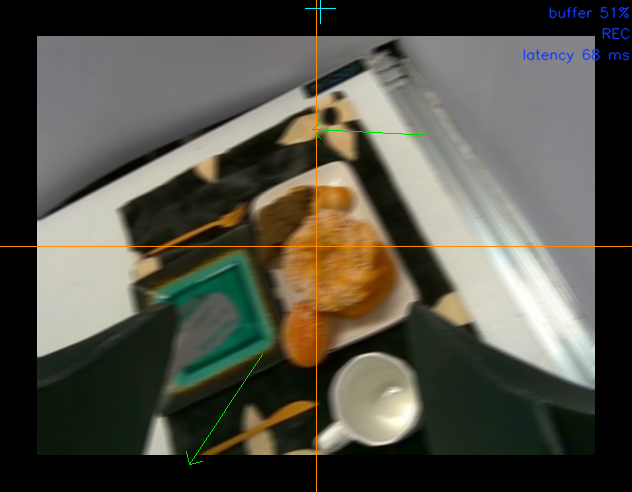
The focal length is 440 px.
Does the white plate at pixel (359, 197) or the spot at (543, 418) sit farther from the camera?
The white plate at pixel (359, 197)
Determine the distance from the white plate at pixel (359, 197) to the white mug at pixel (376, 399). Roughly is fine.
28 cm
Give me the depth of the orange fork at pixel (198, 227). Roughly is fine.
68 cm
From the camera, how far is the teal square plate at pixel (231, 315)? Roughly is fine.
60 cm
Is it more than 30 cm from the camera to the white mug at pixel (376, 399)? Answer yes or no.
Yes
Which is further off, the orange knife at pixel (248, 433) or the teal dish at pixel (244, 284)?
The teal dish
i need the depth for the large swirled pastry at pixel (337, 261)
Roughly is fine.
51 cm
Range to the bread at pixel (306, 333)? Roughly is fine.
49 cm
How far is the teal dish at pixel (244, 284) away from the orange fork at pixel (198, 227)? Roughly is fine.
14 cm
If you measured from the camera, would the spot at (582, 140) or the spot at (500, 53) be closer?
The spot at (582, 140)
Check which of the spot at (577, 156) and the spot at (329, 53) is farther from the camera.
The spot at (329, 53)
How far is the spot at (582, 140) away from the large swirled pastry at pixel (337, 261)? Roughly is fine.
27 cm
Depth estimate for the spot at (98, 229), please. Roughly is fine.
75 cm
